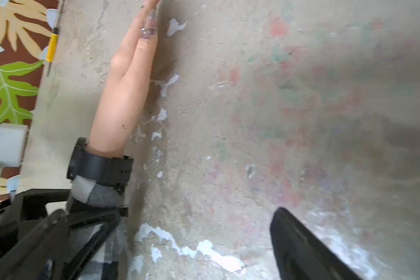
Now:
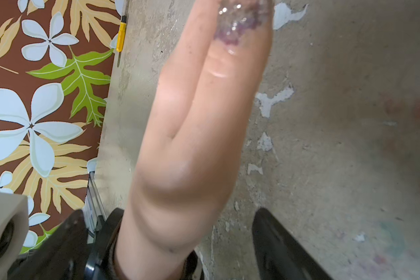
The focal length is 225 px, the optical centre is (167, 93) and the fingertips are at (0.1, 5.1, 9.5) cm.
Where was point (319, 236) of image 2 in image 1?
[190, 166]
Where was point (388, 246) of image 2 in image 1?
[220, 156]
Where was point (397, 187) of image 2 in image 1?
[223, 120]
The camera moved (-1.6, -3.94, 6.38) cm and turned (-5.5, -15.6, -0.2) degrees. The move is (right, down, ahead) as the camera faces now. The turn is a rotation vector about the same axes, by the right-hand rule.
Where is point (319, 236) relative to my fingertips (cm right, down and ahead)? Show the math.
In image 1: (190, 166)
Lens distortion: small
Without the rotation = (190, 166) rotated by (5.5, 15.6, 0.2) degrees = (254, 147)
Disparity in y = 147 - 236 = -89 px
Pixels from centre = 147 - 93 = 54 px
Depth = (focal length * move down - pixels from centre * move ahead) / disparity = (225 * (-3.94) - 54 * 6.38) / (-89) = (-886.5 - 344.52) / (-89) = -1231.02 / (-89) = 13.8 cm
Right of the camera: about 9.3 cm
Down from the camera: about 8.2 cm
From the fingertips = (right, down, depth) - fingertips = (9.3, 8.2, 13.8) - (0.1, 5.1, 9.5) = (9.2, 3.1, 4.3) cm
Between the fingers? no
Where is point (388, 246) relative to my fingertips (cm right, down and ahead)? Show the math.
In image 1: (220, 156)
Lens distortion: small
Without the rotation = (220, 156) rotated by (5.5, 15.6, 0.2) degrees = (289, 139)
Disparity in y = 139 - 246 = -107 px
Pixels from centre = 139 - 93 = 46 px
Depth = (focal length * move down - pixels from centre * move ahead) / disparity = (225 * (-3.94) - 46 * 6.38) / (-107) = (-886.5 - 293.48) / (-107) = -1179.98 / (-107) = 11.0 cm
Right of the camera: about 10.8 cm
Down from the camera: about 7.0 cm
From the fingertips = (right, down, depth) - fingertips = (10.8, 7.0, 11.0) - (0.1, 5.1, 9.5) = (10.7, 1.9, 1.5) cm
Between the fingers? no
